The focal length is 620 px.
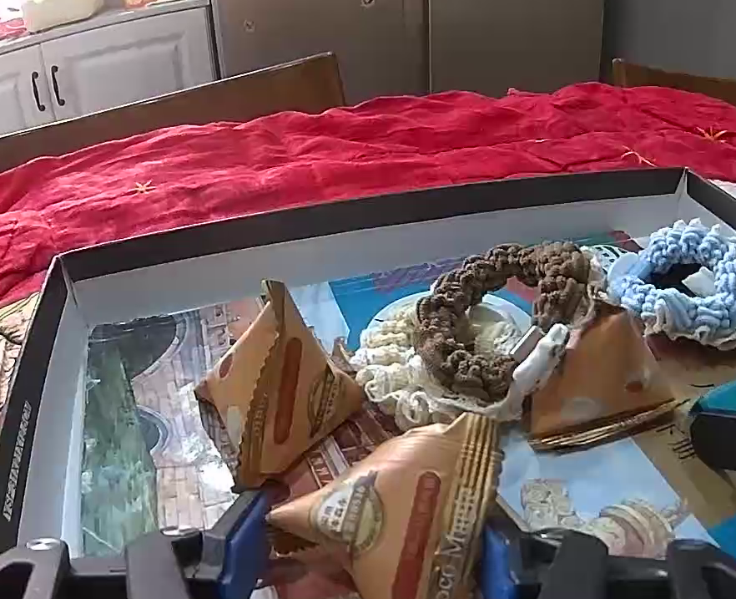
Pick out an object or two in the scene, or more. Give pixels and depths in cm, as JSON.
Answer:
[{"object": "box", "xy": [375, 204], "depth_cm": 27.4}, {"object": "snack packet", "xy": [408, 534], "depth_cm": 12.7}]

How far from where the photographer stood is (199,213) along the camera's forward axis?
0.356 metres

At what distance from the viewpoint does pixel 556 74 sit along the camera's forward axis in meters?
1.393

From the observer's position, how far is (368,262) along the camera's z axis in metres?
0.276

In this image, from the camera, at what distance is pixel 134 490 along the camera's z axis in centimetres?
18.0

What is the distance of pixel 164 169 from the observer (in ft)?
1.328

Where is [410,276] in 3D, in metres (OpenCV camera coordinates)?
(0.019, -0.010, 0.274)

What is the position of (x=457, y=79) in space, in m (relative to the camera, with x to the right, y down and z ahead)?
(0.203, -0.502, 1.347)

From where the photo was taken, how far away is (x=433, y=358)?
18.8 cm

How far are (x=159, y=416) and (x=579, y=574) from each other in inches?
6.44

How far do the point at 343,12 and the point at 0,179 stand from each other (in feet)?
3.217

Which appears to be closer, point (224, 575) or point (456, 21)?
point (224, 575)

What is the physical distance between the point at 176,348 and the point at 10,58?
157.1 cm

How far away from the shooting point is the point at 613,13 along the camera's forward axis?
1381 mm

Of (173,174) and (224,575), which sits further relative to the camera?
(173,174)

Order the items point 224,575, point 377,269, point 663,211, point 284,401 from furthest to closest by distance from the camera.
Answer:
point 663,211 > point 377,269 > point 284,401 > point 224,575

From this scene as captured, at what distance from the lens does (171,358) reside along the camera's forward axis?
0.763ft

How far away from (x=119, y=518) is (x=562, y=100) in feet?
1.608
